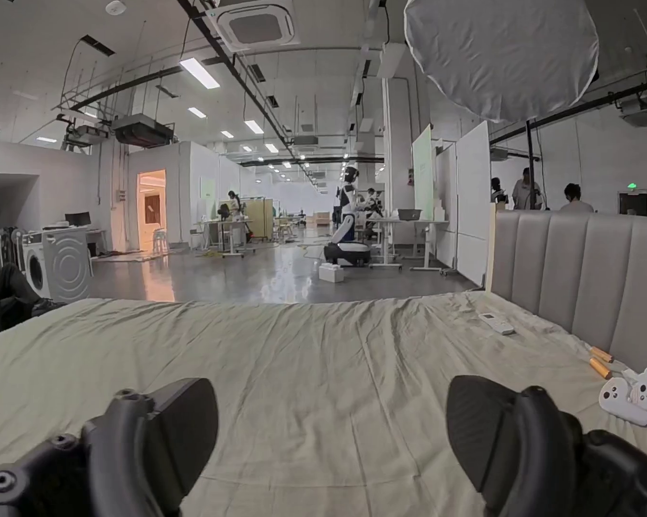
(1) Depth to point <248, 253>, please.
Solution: 579.5 cm
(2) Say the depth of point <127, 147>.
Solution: 616.8 cm
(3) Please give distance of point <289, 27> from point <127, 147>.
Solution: 638.5 cm
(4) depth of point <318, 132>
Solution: 759.2 cm
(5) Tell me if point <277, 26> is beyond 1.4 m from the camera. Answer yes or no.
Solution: yes
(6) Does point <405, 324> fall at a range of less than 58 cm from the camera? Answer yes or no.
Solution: no
